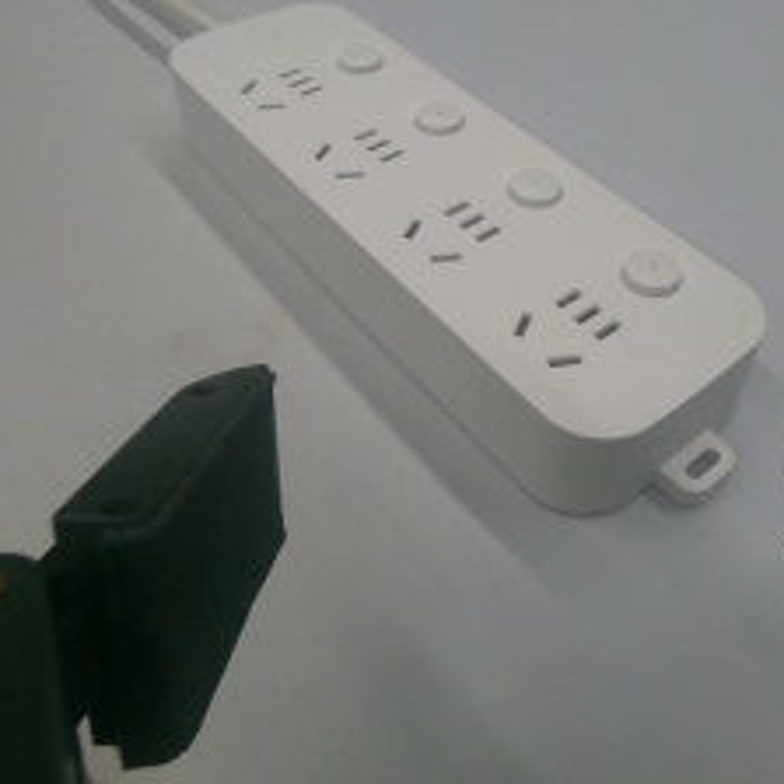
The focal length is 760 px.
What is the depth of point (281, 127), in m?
0.22
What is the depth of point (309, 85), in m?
0.24
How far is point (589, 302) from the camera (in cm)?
18.0
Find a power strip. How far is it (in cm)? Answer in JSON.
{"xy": [568, 323], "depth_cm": 17.5}
